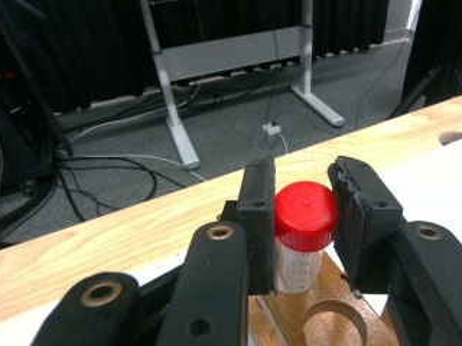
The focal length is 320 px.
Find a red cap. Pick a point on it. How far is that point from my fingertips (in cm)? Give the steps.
Where the fingertips would meet: at (302, 194), depth ~ 11.4 cm
Red cap: at (306, 205), depth ~ 8.6 cm
Forward = object depth - fingertip depth = 8.6 - 11.4 = -2.8 cm
Right of the fingertips ~ -0.1 cm
Down from the fingertips ~ 0.1 cm
Distance = sqrt(forward**2 + right**2 + down**2) = sqrt((-2.8)**2 + (-0.1)**2 + 0.1**2) = 2.8 cm
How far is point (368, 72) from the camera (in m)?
2.096
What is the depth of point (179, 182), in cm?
128.3
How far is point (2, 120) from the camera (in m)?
1.022
